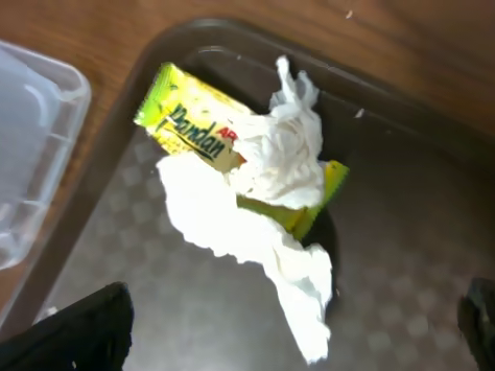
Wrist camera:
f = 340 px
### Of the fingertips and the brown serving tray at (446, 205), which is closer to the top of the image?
The brown serving tray at (446, 205) is closer to the top edge than the fingertips.

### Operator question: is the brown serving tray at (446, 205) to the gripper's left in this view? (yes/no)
no

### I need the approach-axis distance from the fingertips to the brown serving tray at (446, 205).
The brown serving tray at (446, 205): 122 millimetres.

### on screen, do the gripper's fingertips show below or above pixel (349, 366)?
The gripper's fingertips appear above pixel (349, 366) in the image.

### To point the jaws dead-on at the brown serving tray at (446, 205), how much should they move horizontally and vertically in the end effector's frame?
You'd move 99 millimetres to the right and 30 millimetres down.

